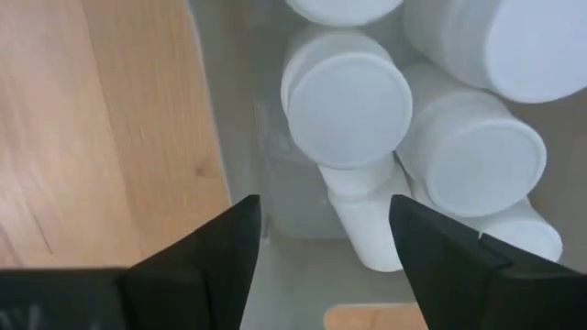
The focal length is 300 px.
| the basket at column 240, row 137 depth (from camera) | 6.4 inches |
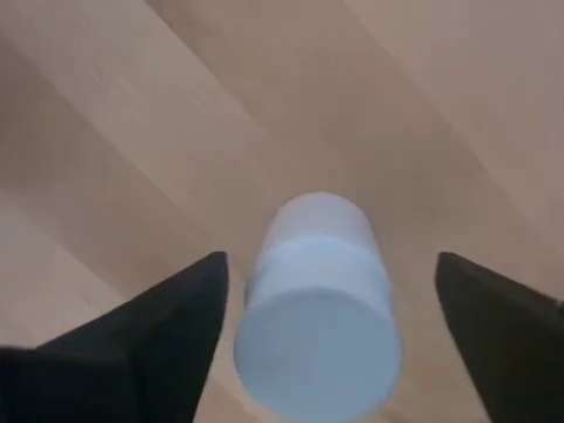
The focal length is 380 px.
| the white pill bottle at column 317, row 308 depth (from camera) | 3.1 inches |
